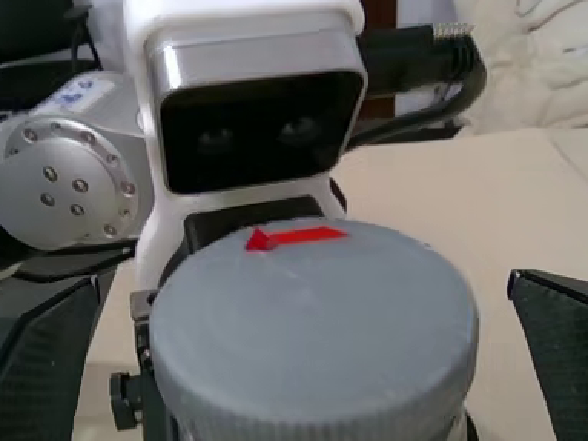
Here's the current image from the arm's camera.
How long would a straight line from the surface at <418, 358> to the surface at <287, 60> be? ~0.063 metres
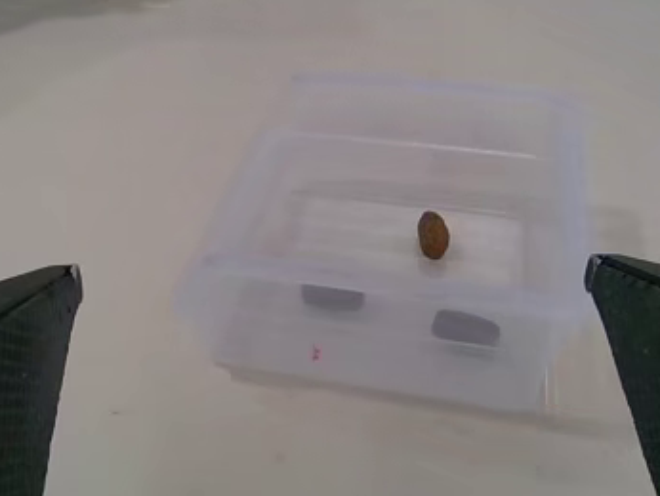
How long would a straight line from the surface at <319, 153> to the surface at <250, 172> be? ~0.029 metres
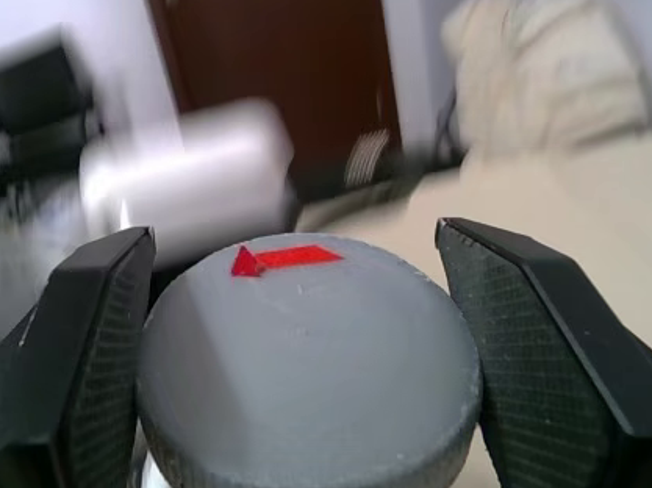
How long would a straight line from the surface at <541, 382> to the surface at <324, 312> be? ~0.030 metres
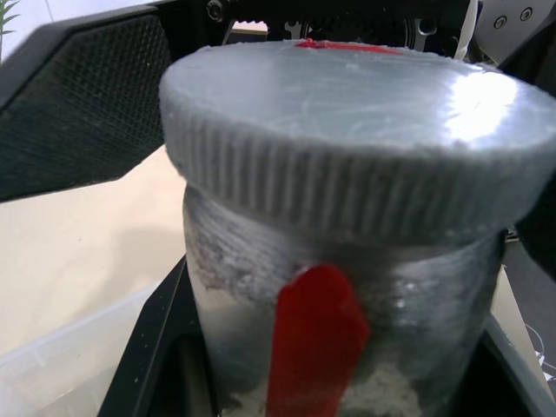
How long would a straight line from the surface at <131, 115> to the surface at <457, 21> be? ~0.087 metres
